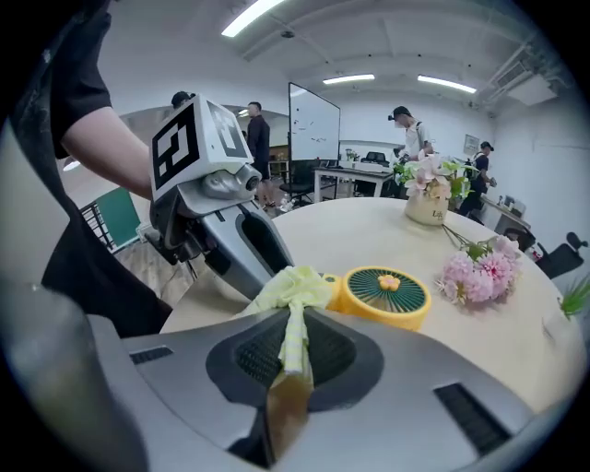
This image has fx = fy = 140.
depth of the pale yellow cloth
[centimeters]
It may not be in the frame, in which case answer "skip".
Approx. 11.5 centimetres
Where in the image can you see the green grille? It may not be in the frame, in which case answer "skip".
<388, 293>
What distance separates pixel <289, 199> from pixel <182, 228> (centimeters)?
Approx. 181.3 centimetres
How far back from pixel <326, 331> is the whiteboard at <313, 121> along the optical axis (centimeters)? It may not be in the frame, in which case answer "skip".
Approx. 145.8 centimetres
